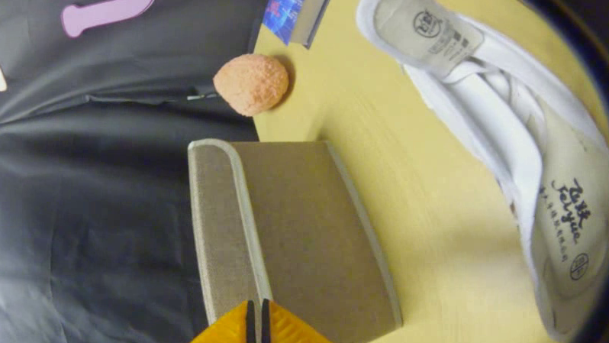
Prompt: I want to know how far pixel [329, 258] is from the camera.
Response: 0.196 m or so.

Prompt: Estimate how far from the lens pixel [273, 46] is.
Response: About 0.494 m from the camera.

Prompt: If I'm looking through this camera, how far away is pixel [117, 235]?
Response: Around 0.462 m.

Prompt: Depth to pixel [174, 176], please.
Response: Looks like 0.617 m.

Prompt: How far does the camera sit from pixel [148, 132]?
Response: Somewhere near 0.662 m.

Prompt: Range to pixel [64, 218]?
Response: Somewhere near 0.418 m.

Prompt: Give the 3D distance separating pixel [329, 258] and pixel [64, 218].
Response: Close to 0.682 m.

